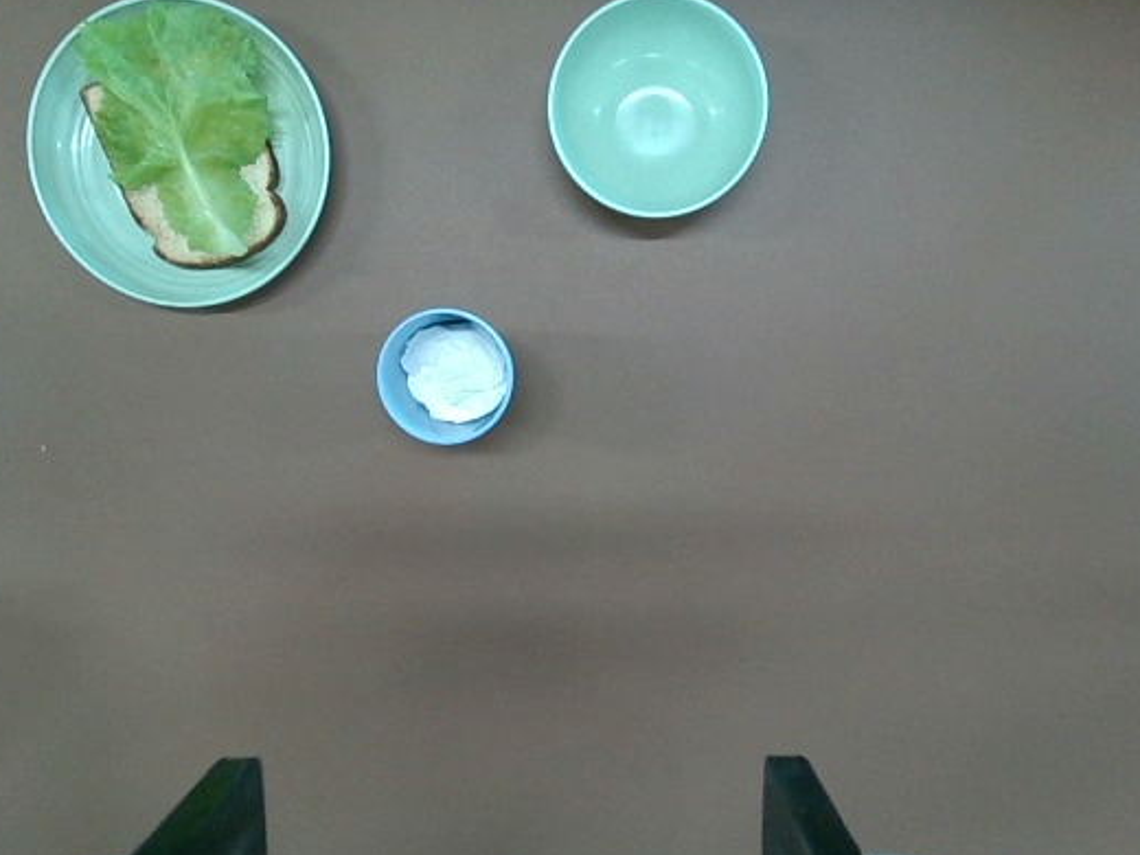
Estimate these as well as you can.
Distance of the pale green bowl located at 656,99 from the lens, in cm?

56

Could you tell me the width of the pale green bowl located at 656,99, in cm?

13

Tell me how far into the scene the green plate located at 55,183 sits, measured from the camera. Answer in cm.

56

